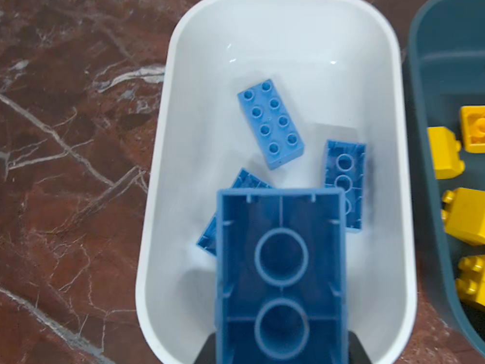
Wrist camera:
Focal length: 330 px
With respect to the picture, does the blue brick located at <270, 121> head down or up to reach the white tub located at <315, 40>? -> up
Considering the gripper fingers open to 2 cm, is the blue brick located at <270, 121> too wide to fit between them? Yes or no? -> yes
